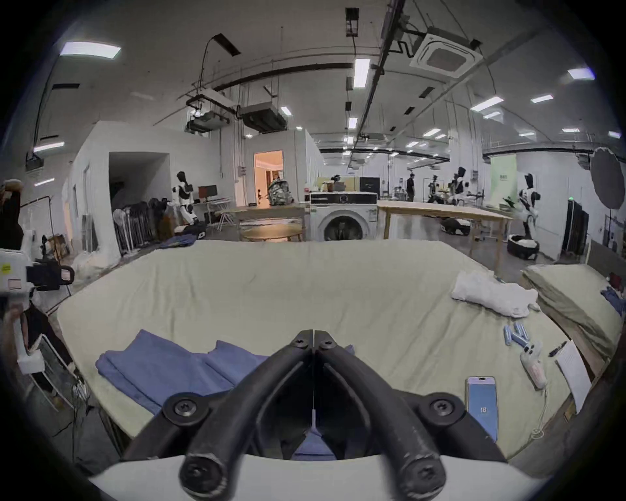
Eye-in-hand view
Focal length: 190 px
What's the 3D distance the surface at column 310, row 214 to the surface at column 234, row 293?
around 1.16 m

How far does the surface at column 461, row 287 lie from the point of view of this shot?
around 0.48 m

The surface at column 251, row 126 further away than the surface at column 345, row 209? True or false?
true

